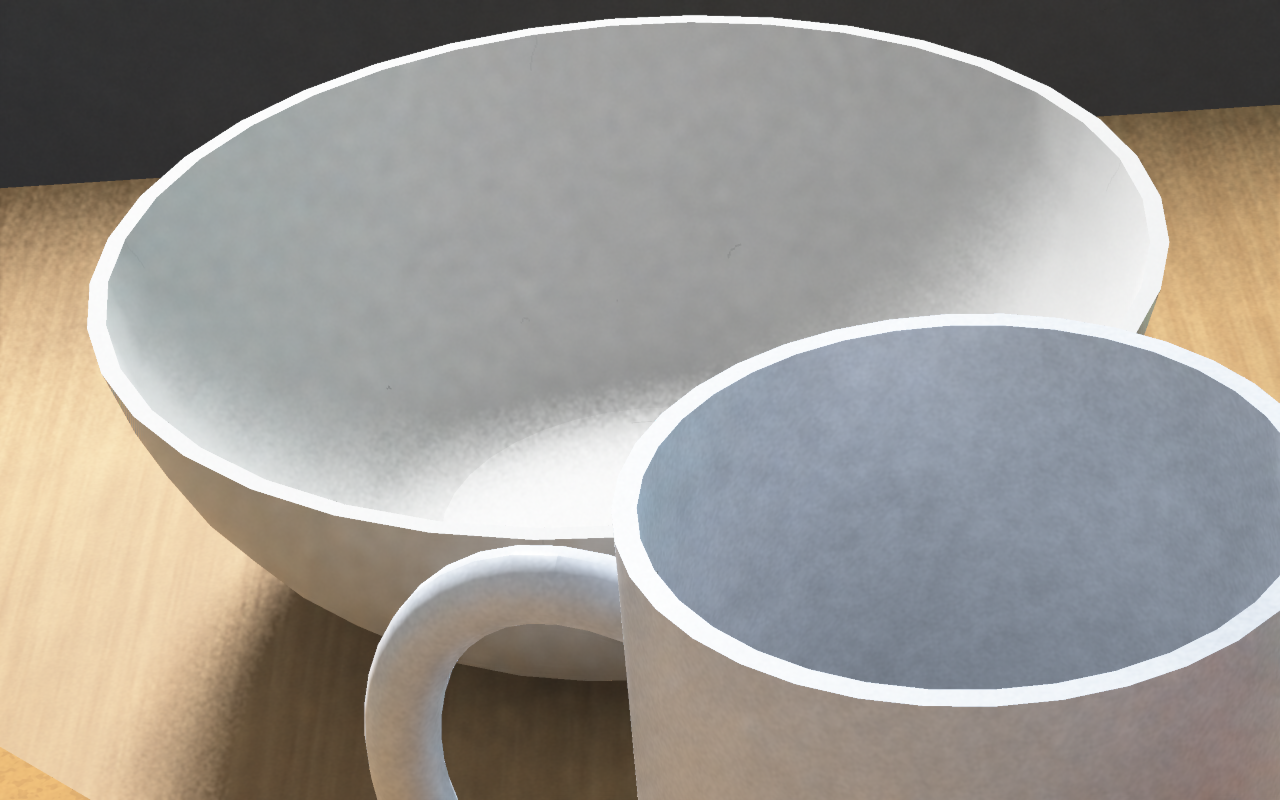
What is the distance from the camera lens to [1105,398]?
1.329ft

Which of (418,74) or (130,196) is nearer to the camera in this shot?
(418,74)

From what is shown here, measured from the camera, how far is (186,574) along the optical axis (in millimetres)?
545

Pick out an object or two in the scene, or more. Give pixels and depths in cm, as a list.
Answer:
- bowl [571, 276]: 58.8 cm

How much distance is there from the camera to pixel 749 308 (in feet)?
1.914

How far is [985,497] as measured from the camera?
16.49 inches

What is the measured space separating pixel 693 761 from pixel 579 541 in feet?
0.275

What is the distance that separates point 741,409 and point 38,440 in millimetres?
224

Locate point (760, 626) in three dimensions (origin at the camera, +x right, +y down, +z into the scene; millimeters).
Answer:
(16, 30, 419)

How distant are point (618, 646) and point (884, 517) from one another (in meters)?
0.060

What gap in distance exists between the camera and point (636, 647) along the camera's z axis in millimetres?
367

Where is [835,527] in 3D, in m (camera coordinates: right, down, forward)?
(0.026, 0.017, 0.418)

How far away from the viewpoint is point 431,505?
0.550 metres

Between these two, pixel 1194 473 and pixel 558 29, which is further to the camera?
pixel 558 29

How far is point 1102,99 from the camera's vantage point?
31.17 inches

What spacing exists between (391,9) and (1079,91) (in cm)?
17.2

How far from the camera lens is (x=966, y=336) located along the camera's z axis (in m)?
0.407

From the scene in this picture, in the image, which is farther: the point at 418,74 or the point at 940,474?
the point at 418,74
